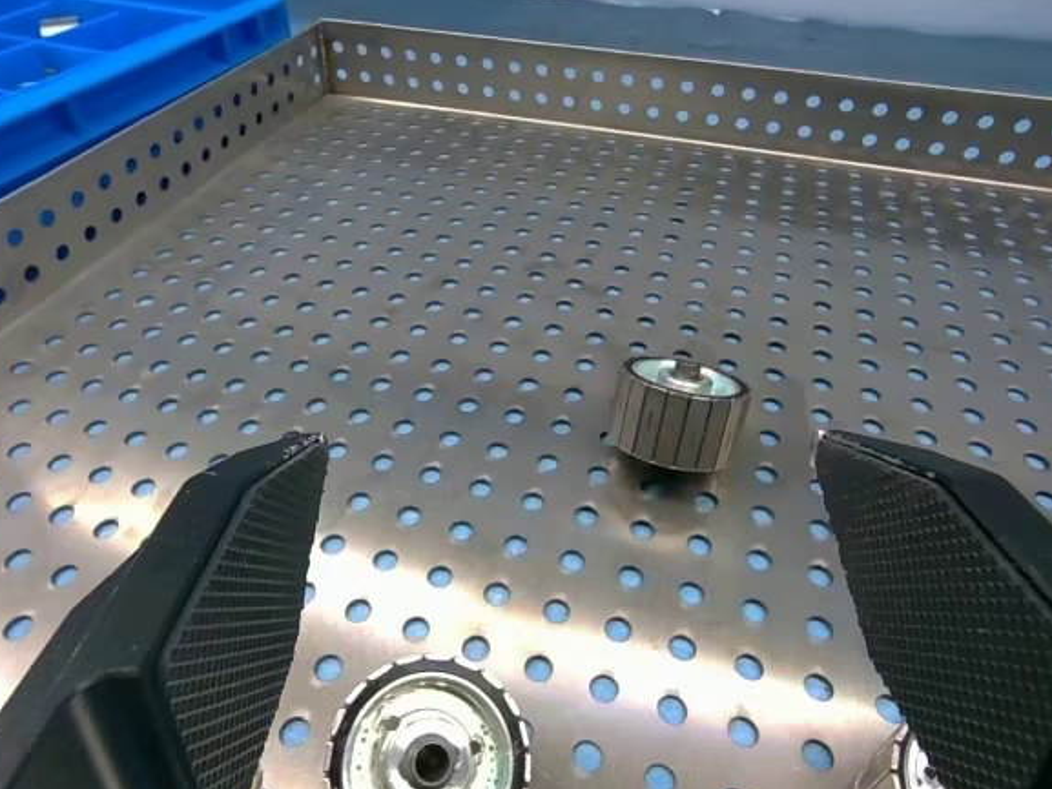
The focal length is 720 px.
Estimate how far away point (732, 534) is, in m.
0.203
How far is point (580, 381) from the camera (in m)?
0.250
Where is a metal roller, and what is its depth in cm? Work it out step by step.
Pixel: (677, 410)
Endpoints: (615, 398), (739, 429)
Size in the image = √((739 - 615)² + (429 - 398)²) = 128 px
Physical size ≈ 3.5 cm
Depth = focal length · physical size / size in the image = 720 · 3.5 / 128 = 19.7 cm
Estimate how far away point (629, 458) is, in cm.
22.5
